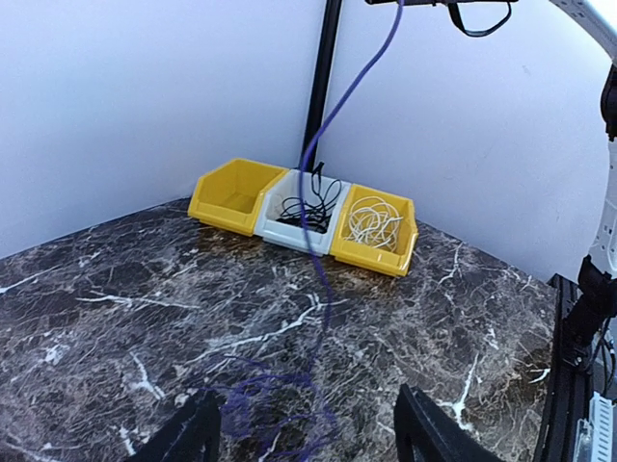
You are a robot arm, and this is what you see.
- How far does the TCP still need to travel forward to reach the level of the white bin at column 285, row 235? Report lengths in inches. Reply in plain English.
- Around 15.7 inches to go.
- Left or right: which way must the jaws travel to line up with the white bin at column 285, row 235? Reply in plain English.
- Left, judging by the image.
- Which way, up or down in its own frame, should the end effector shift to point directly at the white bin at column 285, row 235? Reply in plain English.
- Move down.
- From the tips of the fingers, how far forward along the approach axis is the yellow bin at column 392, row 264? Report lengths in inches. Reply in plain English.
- 13.8 inches.
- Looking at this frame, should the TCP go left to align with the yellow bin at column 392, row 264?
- No
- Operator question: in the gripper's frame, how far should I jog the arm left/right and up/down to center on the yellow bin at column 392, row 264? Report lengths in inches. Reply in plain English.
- Shift 5.1 inches right and 5.8 inches down.
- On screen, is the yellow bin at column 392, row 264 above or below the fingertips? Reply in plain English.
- In the picture, the yellow bin at column 392, row 264 is above the fingertips.
